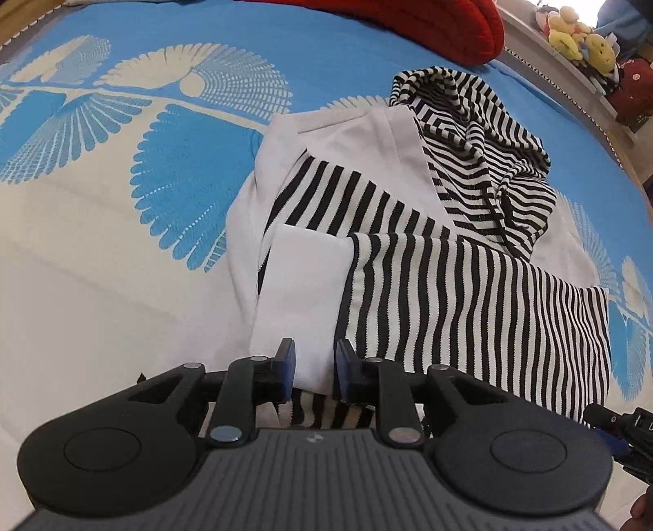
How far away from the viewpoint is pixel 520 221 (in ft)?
0.933

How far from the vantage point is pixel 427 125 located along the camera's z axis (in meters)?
0.307

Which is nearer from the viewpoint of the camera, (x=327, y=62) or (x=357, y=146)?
(x=357, y=146)

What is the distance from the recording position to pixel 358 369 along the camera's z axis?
0.104m

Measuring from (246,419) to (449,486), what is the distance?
0.157 feet

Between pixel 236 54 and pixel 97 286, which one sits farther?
pixel 236 54

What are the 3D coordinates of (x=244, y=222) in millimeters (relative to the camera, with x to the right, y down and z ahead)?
(-50, -35, 203)

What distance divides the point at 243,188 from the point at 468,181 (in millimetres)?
233

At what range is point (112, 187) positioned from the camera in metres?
0.193

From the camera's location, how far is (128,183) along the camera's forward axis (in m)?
0.198

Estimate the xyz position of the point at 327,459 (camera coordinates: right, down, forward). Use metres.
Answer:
(0.002, 0.037, 0.053)

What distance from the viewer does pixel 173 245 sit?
18.6 cm

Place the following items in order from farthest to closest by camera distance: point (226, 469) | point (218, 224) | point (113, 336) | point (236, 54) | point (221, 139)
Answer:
point (236, 54), point (221, 139), point (218, 224), point (113, 336), point (226, 469)

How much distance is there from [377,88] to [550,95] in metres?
0.779

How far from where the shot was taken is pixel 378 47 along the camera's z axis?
0.398 metres

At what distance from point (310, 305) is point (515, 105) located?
0.606m

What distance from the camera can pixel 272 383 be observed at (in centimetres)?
9.5

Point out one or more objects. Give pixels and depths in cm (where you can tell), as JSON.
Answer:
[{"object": "folded striped hoodie", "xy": [408, 253]}, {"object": "bed", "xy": [102, 285], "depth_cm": 16.2}]
